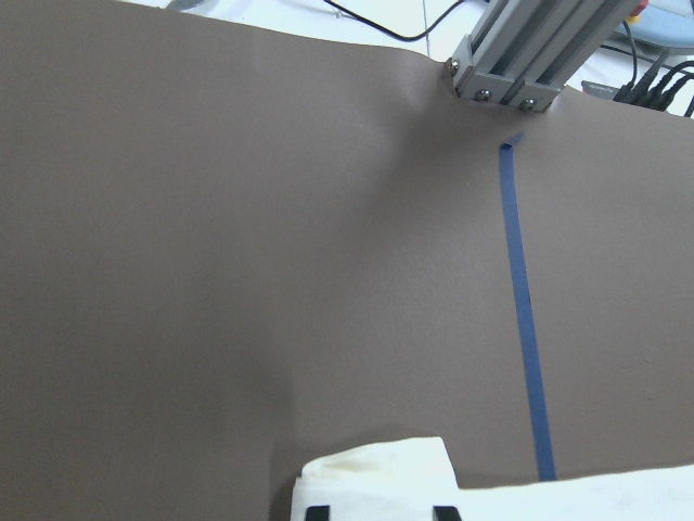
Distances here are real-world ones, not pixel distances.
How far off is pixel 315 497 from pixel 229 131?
0.187 meters

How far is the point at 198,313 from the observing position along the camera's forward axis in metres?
0.234

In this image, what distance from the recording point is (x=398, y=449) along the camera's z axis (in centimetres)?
23.6

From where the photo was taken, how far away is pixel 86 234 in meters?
0.232

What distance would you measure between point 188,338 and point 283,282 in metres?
0.052

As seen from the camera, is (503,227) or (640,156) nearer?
(503,227)

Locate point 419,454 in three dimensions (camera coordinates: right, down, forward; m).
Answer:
(0.034, 0.090, 0.238)

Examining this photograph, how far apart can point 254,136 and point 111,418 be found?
0.158m

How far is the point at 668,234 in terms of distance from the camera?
34.7 centimetres

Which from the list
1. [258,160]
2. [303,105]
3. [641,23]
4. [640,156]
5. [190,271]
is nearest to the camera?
[190,271]

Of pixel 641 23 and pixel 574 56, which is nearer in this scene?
pixel 574 56

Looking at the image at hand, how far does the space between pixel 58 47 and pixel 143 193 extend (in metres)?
0.095

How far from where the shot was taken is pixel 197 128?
0.269 meters

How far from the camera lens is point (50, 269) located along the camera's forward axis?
0.222 metres

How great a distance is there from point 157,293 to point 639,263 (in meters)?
0.295

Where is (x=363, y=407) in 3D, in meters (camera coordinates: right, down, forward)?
(0.008, 0.069, 0.242)

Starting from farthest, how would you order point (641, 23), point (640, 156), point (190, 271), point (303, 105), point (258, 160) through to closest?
1. point (641, 23)
2. point (640, 156)
3. point (303, 105)
4. point (258, 160)
5. point (190, 271)

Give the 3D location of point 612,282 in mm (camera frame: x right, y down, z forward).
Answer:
(166, 12, 316)

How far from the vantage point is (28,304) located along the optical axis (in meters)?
0.214

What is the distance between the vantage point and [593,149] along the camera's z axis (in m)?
0.355

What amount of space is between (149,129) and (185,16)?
8.2 centimetres

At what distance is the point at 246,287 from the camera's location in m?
0.245

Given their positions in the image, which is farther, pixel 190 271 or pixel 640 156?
pixel 640 156
